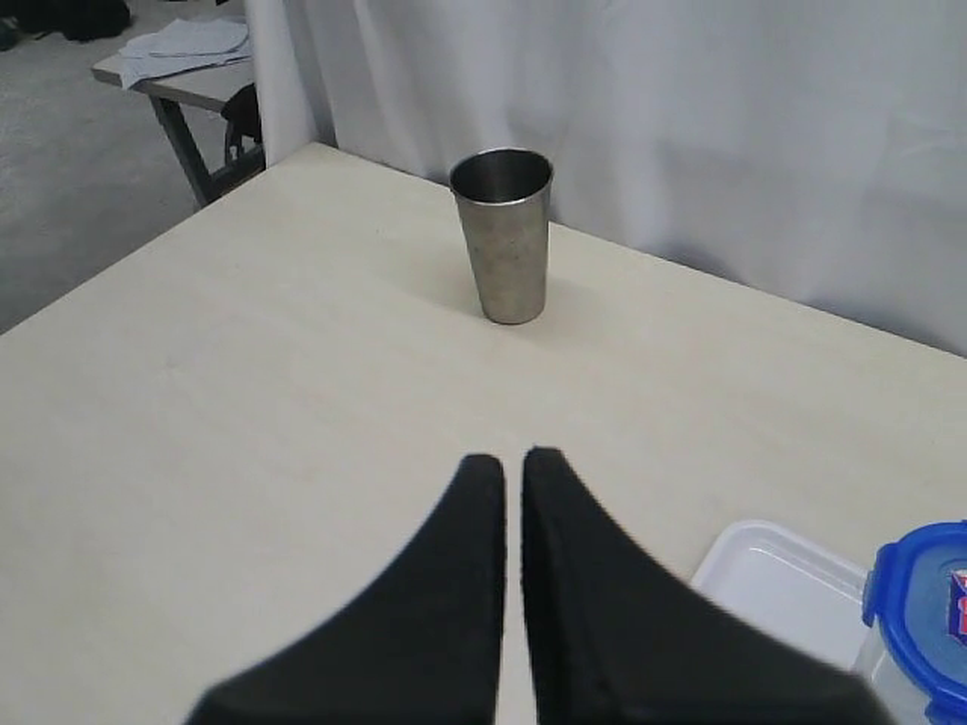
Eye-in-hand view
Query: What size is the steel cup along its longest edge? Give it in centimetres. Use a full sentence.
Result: In real life, the steel cup is about 16cm long.
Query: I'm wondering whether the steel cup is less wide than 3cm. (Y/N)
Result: N.
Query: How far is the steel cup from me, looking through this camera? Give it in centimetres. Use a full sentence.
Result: The distance from the camera to the steel cup comes out to 64cm.
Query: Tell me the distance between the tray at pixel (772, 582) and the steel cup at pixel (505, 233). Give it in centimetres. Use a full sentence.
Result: Between the tray and the steel cup, the distance is 33cm.
